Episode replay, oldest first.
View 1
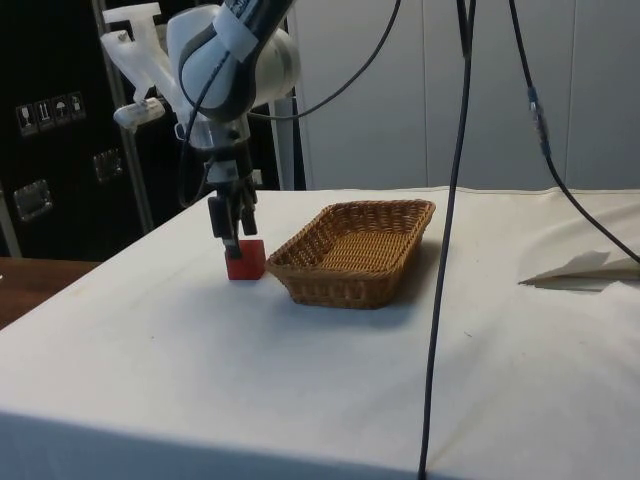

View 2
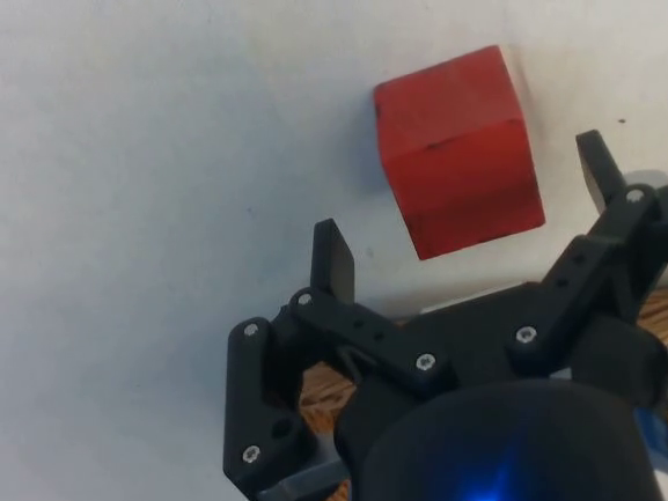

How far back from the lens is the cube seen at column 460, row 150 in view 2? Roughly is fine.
231 mm.
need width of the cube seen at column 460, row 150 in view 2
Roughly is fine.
47 mm.
